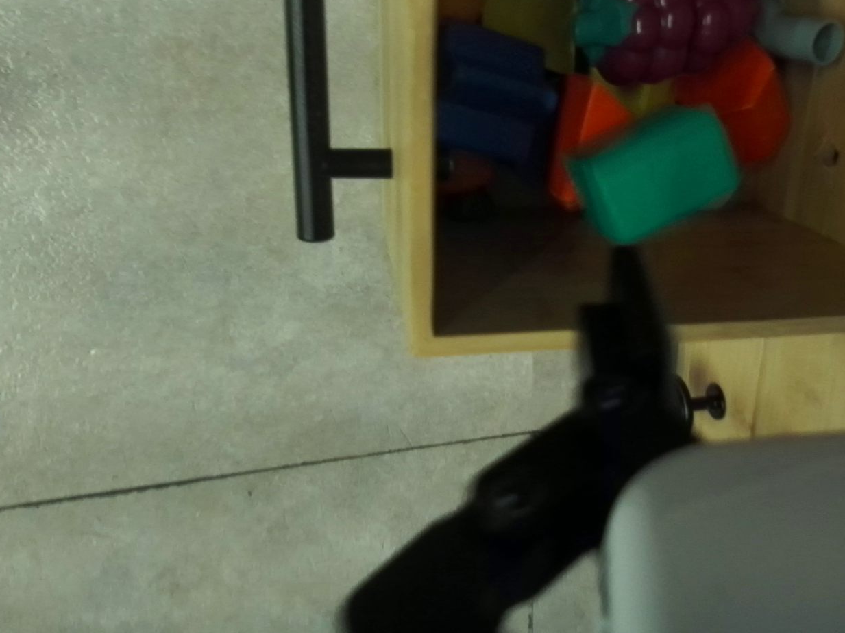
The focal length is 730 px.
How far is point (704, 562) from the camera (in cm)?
6.9
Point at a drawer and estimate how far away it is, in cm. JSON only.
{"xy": [408, 140], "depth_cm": 18.3}
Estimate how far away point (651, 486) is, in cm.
7.8
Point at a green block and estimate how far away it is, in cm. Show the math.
Location: (657, 177)
Opposite edges: (582, 207), (728, 140)
Size in the image = sqrt((728 - 582)^2 + (207 - 140)^2) = 161 px
Actual size: about 5.5 cm
Depth = focal length * actual size / size in the image = 730 * 5.5 / 161 = 24.9 cm
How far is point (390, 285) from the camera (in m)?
0.342
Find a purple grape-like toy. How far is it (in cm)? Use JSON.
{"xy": [682, 15], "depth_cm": 25.9}
